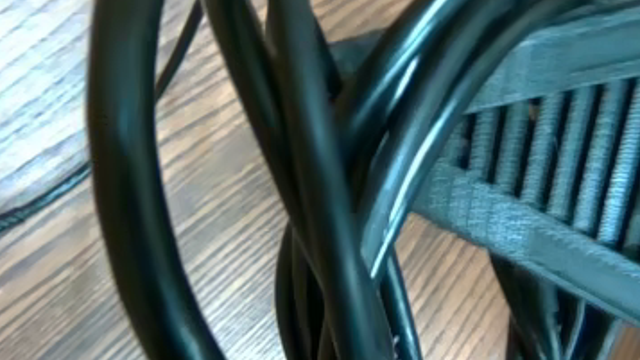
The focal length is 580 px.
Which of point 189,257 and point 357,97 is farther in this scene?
point 189,257

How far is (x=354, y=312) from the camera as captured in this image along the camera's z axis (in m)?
0.072

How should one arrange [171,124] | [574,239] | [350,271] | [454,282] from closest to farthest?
[350,271], [574,239], [171,124], [454,282]

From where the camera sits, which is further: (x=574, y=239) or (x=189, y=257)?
(x=189, y=257)

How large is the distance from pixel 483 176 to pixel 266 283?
8.01 inches

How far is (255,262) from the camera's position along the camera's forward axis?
11.17 inches

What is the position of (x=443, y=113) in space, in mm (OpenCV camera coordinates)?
(18, -9, 83)

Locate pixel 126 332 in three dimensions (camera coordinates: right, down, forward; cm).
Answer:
(-8.3, 6.6, 25.6)

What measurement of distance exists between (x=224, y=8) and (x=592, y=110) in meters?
0.058

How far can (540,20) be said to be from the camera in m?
0.088

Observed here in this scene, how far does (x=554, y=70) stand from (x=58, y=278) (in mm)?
221

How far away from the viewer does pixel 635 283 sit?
0.091 metres

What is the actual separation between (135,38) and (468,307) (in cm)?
31.1

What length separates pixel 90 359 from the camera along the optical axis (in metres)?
0.250

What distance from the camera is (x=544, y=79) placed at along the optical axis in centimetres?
8.9

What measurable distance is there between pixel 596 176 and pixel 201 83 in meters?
0.215

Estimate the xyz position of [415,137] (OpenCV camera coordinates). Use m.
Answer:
(0.014, -0.006, 0.082)

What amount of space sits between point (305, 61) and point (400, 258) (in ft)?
0.846

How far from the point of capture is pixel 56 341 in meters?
0.244

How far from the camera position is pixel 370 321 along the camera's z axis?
0.073 metres

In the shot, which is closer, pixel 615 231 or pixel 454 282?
pixel 615 231

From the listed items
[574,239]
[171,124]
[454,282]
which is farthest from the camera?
[454,282]

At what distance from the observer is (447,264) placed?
1.097 feet
